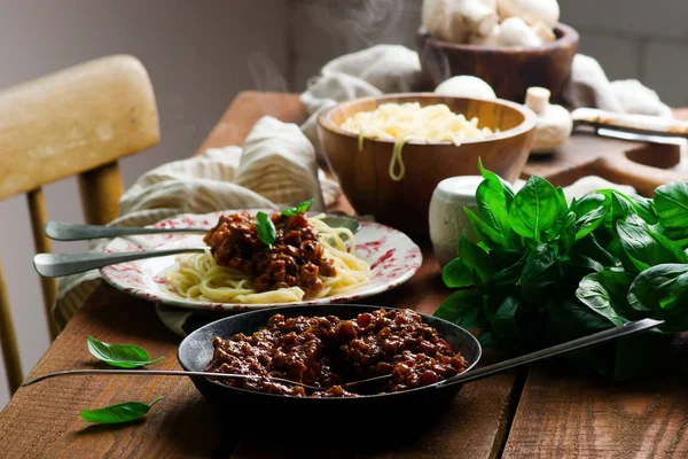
the white ceramic plate seen at (x=154, y=282) depth value = 1.18 m
camera-to-spaghetti on plate seen at (x=270, y=262) distance = 1.15 m
3D distance between the white ceramic plate seen at (x=154, y=282) and the pile of sauce seen at (x=338, y=352) = 0.25 m
farther from camera (the wooden bowl seen at (x=421, y=157) vs the pile of sauce seen at (x=338, y=352)) = the wooden bowl
